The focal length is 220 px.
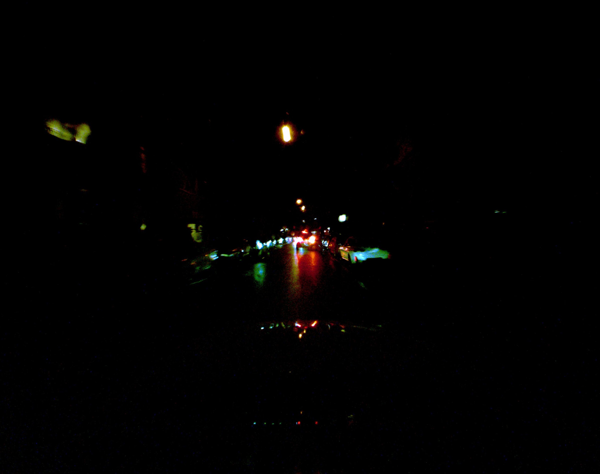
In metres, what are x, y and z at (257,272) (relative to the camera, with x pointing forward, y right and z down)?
(10.02, -2.08, 1.63)

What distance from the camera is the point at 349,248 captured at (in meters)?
10.9

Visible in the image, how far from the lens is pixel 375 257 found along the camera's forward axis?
32.7 ft

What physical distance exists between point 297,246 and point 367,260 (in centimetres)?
1353

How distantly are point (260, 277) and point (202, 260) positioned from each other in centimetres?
271

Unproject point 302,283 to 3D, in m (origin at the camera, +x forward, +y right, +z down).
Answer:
(7.46, -0.07, 1.57)

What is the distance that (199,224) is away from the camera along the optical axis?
63.3ft

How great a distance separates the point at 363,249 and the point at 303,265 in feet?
11.2

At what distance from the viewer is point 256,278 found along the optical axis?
8.61 m

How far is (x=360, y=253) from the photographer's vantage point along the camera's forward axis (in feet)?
33.1

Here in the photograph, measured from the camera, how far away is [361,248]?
10.1m

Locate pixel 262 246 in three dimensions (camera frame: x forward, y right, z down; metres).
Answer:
(15.71, -2.91, 0.77)

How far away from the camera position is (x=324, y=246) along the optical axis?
814 inches

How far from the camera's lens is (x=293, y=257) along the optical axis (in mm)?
15545

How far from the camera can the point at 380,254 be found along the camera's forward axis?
32.9ft
